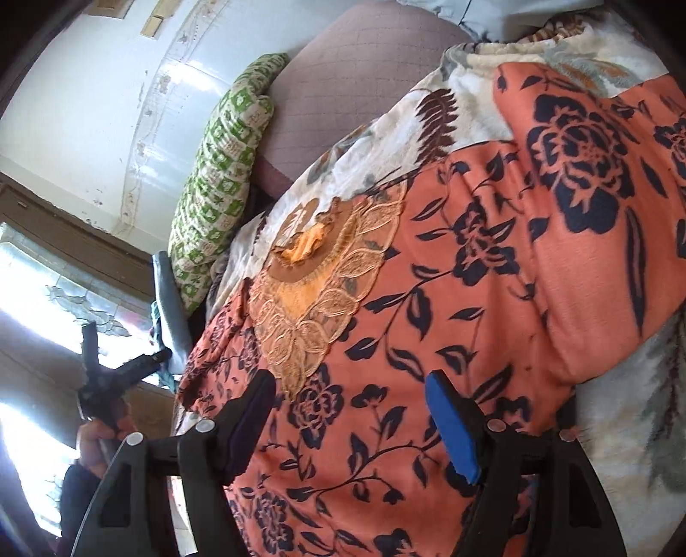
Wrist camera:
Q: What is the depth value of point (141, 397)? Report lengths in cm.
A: The camera is 81.2 cm from point (141, 397).
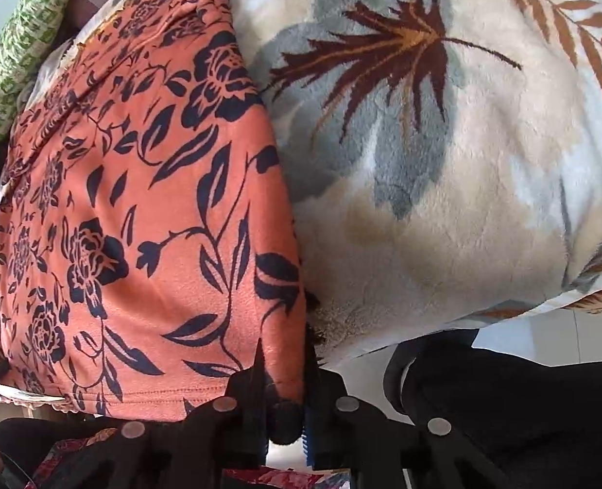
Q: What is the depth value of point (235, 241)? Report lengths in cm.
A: The camera is 12.2 cm from point (235, 241).
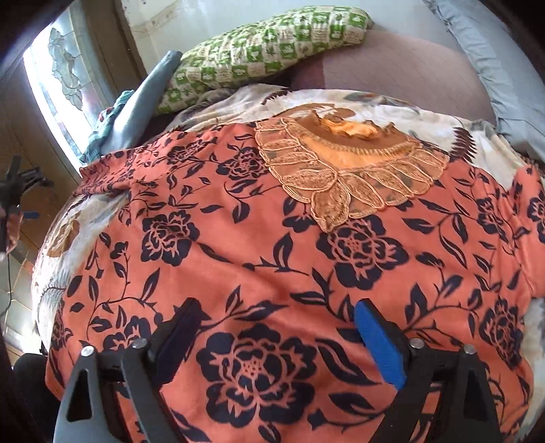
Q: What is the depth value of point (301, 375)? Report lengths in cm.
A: The camera is 9.7 cm from point (301, 375).
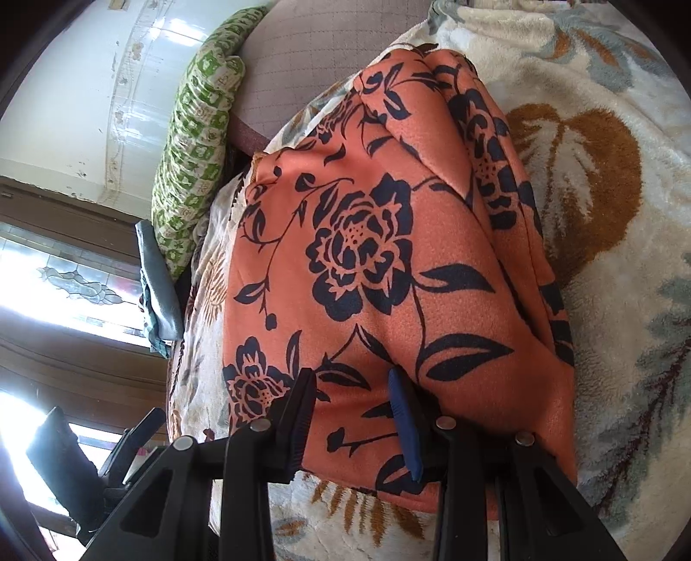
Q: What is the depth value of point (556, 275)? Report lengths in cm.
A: The camera is 9.4 cm from point (556, 275).
